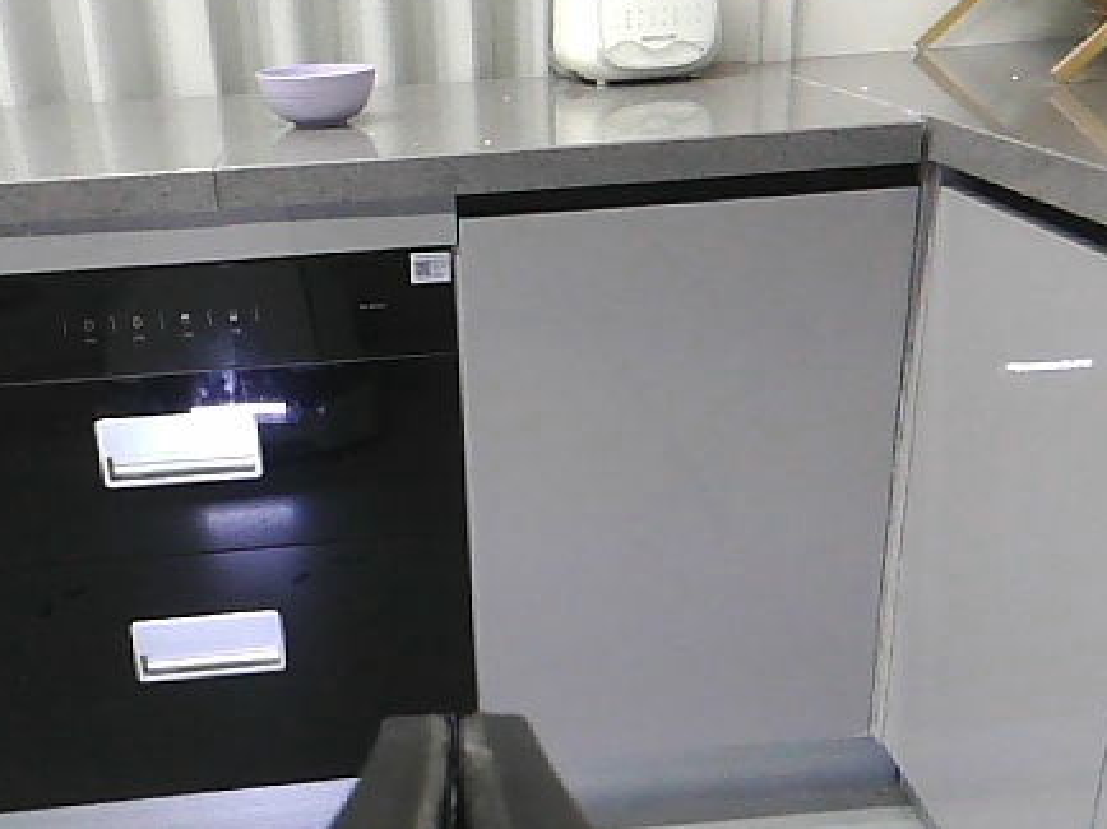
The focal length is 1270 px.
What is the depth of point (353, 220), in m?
1.225
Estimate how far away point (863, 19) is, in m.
1.775
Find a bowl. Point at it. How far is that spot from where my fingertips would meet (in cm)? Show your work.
Where the fingertips would meet: at (459, 808), depth ≈ 12.0 cm
Bowl: at (320, 93), depth ≈ 136.0 cm
Ahead = object depth - fingertip depth = 136.0 - 12.0 = 124.0 cm
Right of the fingertips ≈ -14.8 cm
Down from the fingertips ≈ -45.7 cm
Total distance = √(ahead² + right² + down²) = √(124.0² + (-14.8)² + (-45.7)²) = 133.0 cm
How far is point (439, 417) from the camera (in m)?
1.316
